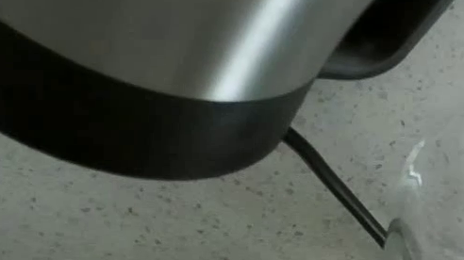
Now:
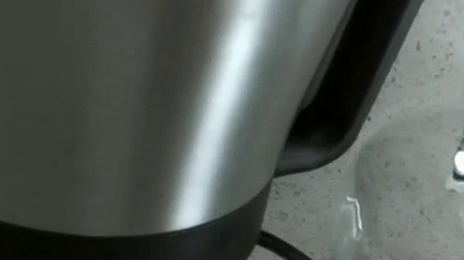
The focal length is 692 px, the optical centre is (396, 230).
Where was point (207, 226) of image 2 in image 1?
[241, 106]
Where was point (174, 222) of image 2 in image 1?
[209, 92]
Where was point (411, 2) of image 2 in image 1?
out of view
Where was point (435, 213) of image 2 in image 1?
[454, 155]
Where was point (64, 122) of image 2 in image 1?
out of view
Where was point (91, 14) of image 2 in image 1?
out of view
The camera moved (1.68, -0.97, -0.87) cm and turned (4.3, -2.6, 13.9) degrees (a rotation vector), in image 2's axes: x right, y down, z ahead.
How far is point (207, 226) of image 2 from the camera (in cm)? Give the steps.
Same point in image 1: (241, 106)
Lens distortion: small
Without the rotation = (241, 106) rotated by (-4.3, 2.6, -13.9) degrees = (256, 196)
Shift in x = 256 - 207 = 49 px
Pixels from centre = 256 - 396 = -140 px
Depth = (focal length * move right - pixels from centre * move ahead) / shift = (692 * 1.68 - (-140) * (-0.87)) / 49 = (1162.56 - 121.8) / 49 = 1040.76 / 49 = 21.2 cm
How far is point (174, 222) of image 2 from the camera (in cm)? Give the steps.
Same point in image 1: (209, 92)
Lens distortion: small
Without the rotation = (209, 92) rotated by (-4.3, 2.6, -13.9) degrees = (223, 190)
Shift in x = 223 - 174 = 49 px
Pixels from centre = 223 - 396 = -173 px
Depth = (focal length * move right - pixels from centre * move ahead) / shift = (692 * 1.68 - (-173) * (-0.87)) / 49 = (1162.56 - 150.51) / 49 = 1012.05 / 49 = 20.7 cm
